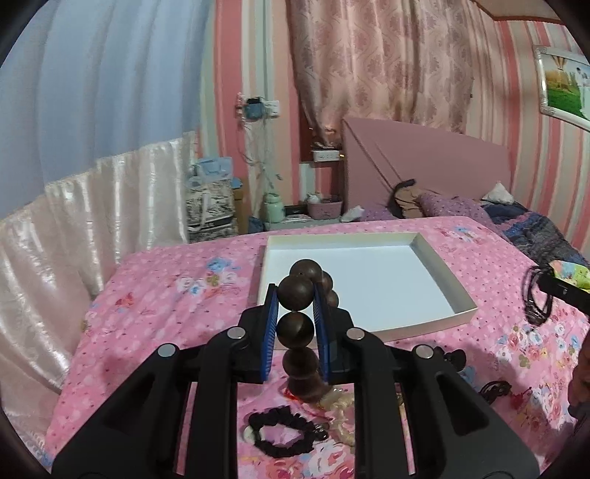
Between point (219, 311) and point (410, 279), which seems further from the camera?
point (410, 279)

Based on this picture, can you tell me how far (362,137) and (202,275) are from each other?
1.116 m

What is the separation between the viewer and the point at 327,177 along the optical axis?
1.305m

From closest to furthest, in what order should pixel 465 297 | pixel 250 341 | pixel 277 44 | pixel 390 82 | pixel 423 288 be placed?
pixel 250 341
pixel 465 297
pixel 423 288
pixel 277 44
pixel 390 82

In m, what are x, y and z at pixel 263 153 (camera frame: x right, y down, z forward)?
(-0.168, -0.447, 1.172)

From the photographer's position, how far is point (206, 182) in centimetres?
84.3

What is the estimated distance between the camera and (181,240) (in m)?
0.660

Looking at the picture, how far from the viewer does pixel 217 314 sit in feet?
1.009

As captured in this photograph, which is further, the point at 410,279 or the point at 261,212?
the point at 261,212

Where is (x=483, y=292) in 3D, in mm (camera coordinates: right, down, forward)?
(354, 106, 306)

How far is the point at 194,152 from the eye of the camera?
3.558 ft

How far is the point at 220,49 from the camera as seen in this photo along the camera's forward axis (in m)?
0.842

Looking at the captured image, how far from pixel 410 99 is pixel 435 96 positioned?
25.4 cm

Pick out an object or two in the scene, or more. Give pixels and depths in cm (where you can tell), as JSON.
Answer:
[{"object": "shallow white tray", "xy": [457, 291], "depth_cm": 29.1}, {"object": "brown wooden bead bracelet", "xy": [296, 329]}, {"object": "black scrunchie", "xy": [284, 431]}, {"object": "cords", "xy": [537, 299]}, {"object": "satin bed skirt", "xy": [92, 228]}, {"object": "bedside shelf", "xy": [301, 224]}]

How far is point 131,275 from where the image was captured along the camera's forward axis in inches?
14.71

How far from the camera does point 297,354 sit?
0.101 m

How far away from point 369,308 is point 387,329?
0.244 feet

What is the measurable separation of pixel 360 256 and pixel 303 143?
3.071ft
